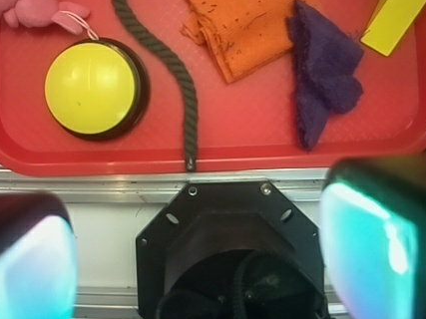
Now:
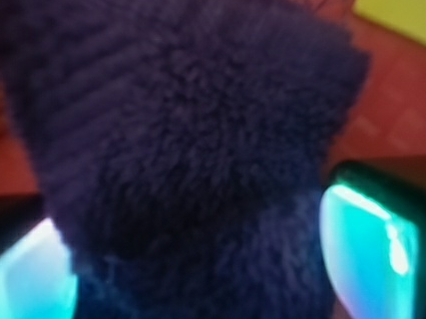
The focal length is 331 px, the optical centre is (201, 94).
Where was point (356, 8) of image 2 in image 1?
[361, 40]
